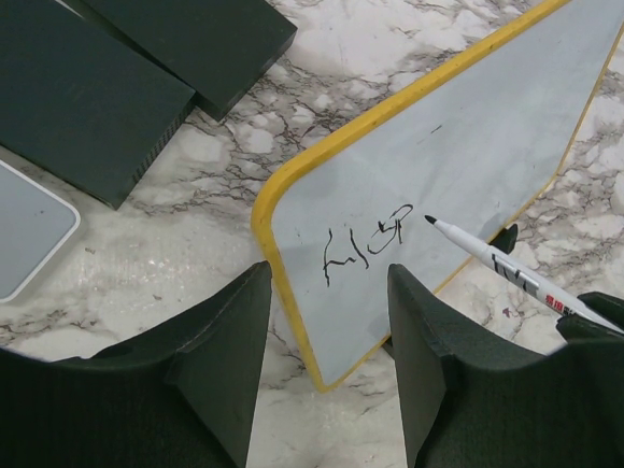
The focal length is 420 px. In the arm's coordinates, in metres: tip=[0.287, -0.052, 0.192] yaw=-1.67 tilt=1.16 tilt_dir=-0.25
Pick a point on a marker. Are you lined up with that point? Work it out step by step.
Marker: pixel (565, 303)
Spot straight below the gripper: (303, 284)
Error right in the picture ≈ 0.110 m
Error up in the picture ≈ -0.008 m
Picture right, in the arm's axes = (cos(yaw), sin(yaw)) = (cos(-1.67), sin(-1.67)) = (-0.099, -0.995)
Picture up, in the arm's axes = (-sin(yaw), cos(yaw)) = (0.995, -0.099)
Move = error right × picture right + error up × picture up = 0.110 × (-0.099, -0.995) + (-0.008) × (0.995, -0.099) = (-0.019, -0.109) m
Target = tip + move = (0.287, -0.052) + (-0.019, -0.109) = (0.268, -0.161) m
Length of the move = √((-0.019)² + (-0.109)²) = 0.111 m
Lined up (within 0.02 m)? 0.111 ≥ 0.02, so no
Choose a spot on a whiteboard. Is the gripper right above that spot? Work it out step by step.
Whiteboard: pixel (465, 156)
Spot straight below the gripper: (303, 284)
Error right in the picture ≈ 0.086 m
Error up in the picture ≈ 0.071 m
Picture right, in the arm's axes = (cos(yaw), sin(yaw)) = (cos(-1.67), sin(-1.67)) = (-0.099, -0.995)
Picture up, in the arm's axes = (-sin(yaw), cos(yaw)) = (0.995, -0.099)
Move = error right × picture right + error up × picture up = 0.086 × (-0.099, -0.995) + 0.071 × (0.995, -0.099) = (0.062, -0.093) m
Target = tip + move = (0.287, -0.052) + (0.062, -0.093) = (0.349, -0.145) m
Length of the move = √(0.062² + (-0.093)²) = 0.112 m
Lined up (within 0.02 m)? 0.112 ≥ 0.02, so no
